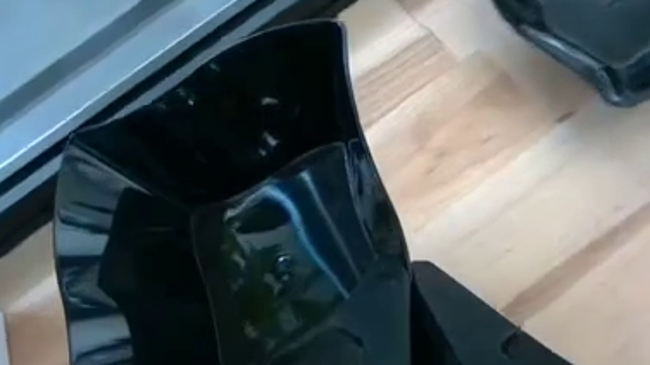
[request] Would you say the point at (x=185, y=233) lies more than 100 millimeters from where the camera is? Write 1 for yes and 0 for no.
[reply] 1
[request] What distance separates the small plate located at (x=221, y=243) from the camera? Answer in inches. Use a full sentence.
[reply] Seen from the camera, the small plate located at (x=221, y=243) lies at a depth of 6.2 inches.
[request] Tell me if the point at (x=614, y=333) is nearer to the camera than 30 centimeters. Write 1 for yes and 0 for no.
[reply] 1
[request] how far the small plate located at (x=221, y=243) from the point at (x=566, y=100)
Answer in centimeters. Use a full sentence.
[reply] The 3D distance between the small plate located at (x=221, y=243) and the point at (x=566, y=100) comes to 12.5 centimeters.
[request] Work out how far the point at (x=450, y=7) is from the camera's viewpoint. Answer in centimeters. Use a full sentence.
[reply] The point at (x=450, y=7) appears at a camera distance of 21.7 centimeters.
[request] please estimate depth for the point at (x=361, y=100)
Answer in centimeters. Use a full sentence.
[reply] Measured from the camera, the point at (x=361, y=100) is 21.3 centimeters away.
